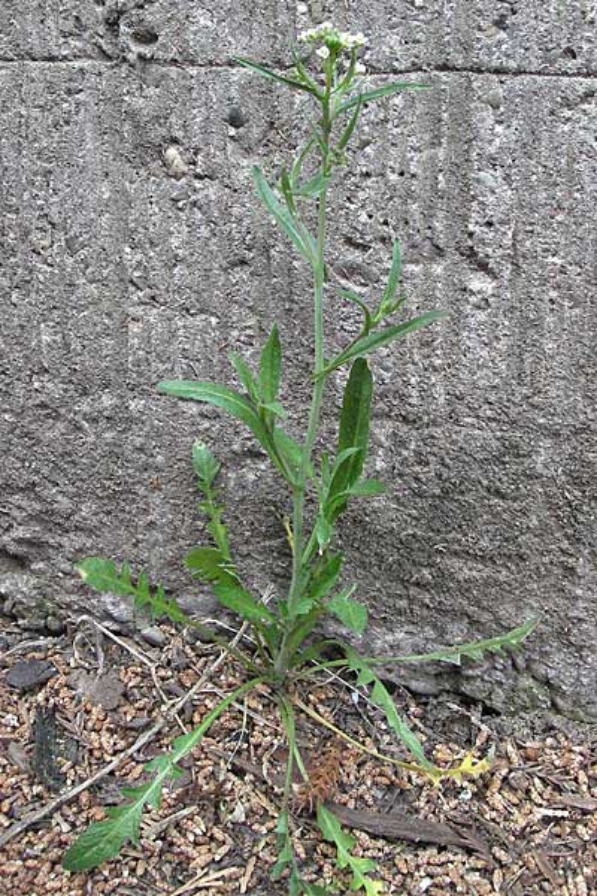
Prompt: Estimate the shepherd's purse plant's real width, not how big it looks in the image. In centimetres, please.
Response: 21.1

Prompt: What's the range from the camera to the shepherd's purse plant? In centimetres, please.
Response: 68.0

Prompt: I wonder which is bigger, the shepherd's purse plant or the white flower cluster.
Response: shepherd's purse plant

